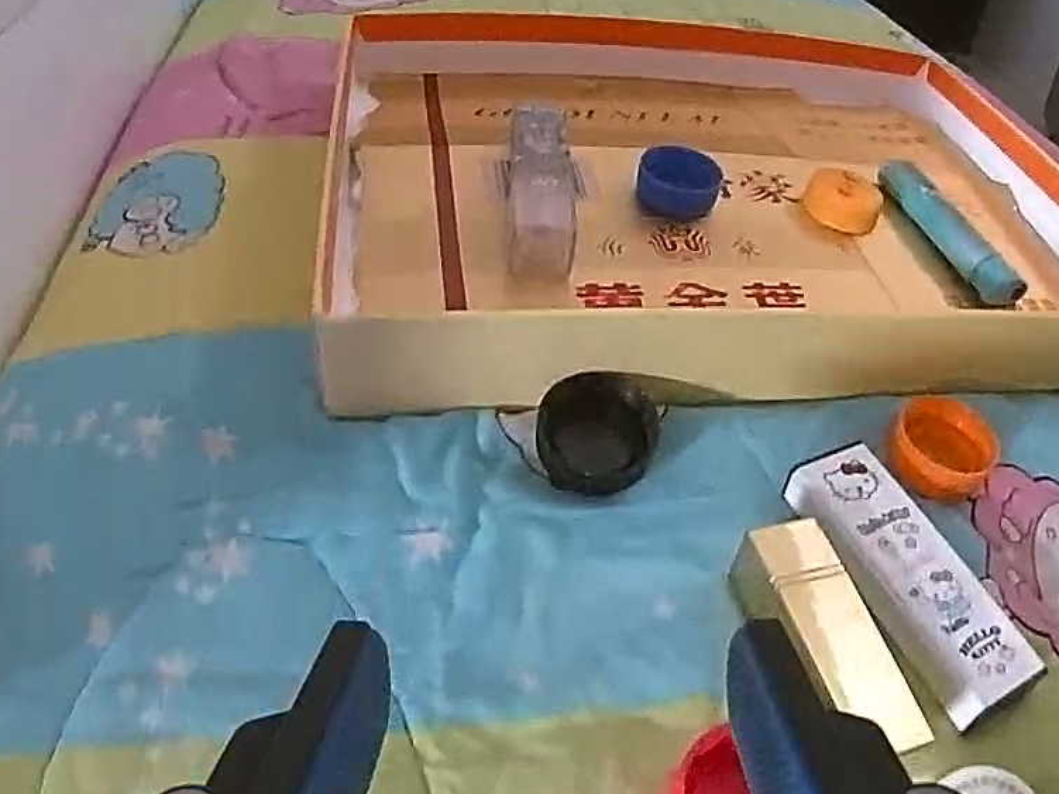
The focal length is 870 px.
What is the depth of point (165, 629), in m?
0.167
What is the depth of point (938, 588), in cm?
18.4
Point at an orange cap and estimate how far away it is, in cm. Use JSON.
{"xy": [938, 446], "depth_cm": 23.1}
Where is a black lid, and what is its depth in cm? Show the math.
Position in the image: (592, 420)
Opposite edges: (536, 431), (658, 438)
Span in the image = sqrt((658 - 536)^2 + (438 - 431)^2) = 122 px
Physical span ≈ 3.0 cm
Distance from the camera = focal length * physical span / span in the image = 870 * 3.0 / 122 = 21.4 cm
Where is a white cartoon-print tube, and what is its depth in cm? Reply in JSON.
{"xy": [922, 593], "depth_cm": 18.3}
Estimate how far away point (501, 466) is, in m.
0.211
